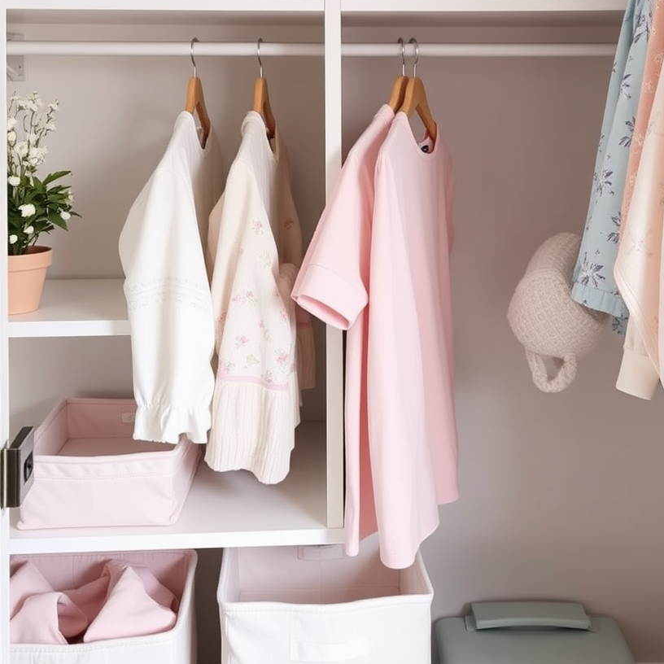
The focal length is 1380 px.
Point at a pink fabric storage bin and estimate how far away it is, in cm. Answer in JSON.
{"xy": [104, 470], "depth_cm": 232.7}
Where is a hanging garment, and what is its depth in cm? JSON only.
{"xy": [255, 312], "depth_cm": 228.1}
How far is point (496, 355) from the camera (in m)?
2.79
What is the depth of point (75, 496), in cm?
232.7
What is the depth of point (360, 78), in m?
2.76
